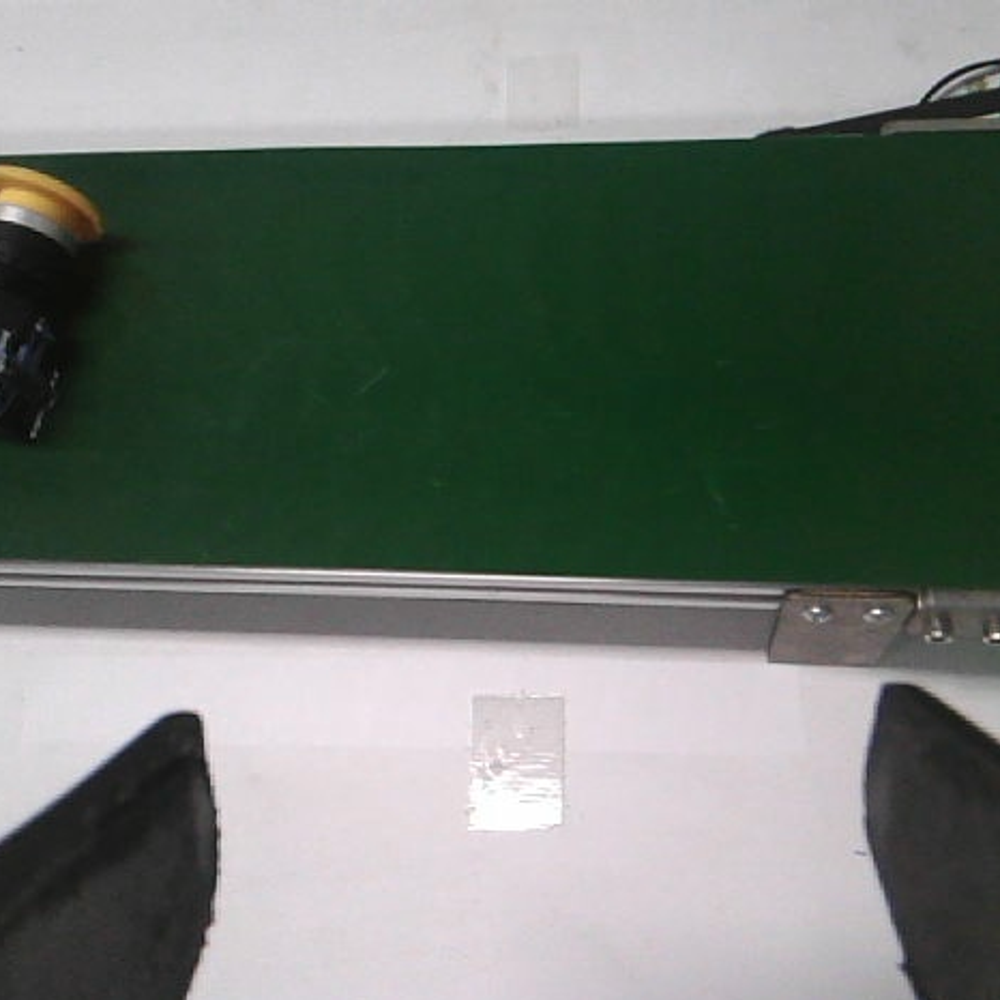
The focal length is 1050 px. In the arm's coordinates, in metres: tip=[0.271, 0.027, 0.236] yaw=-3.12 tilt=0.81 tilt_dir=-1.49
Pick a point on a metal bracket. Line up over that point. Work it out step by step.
Metal bracket: pixel (825, 627)
Spot straight below the gripper: (609, 921)
Error right in the picture ≈ 0.066 m
Error up in the picture ≈ 0.072 m
Picture right, in the arm's axes = (cos(yaw), sin(yaw)) = (cos(-3.12), sin(-3.12)) = (-1.000, -0.022)
Picture up, in the arm's axes = (-sin(yaw), cos(yaw)) = (0.022, -1.000)
Move = error right × picture right + error up × picture up = 0.066 × (-1.000, -0.022) + 0.072 × (0.022, -1.000) = (-0.064, -0.073) m
New position = tip + move = (0.271, 0.027) + (-0.064, -0.073) = (0.207, -0.046) m
Distance to move = √((-0.064)² + (-0.073)²) = 0.097 m
Lined up before moving (within 0.02 m)? 0.097 ≥ 0.02, so no
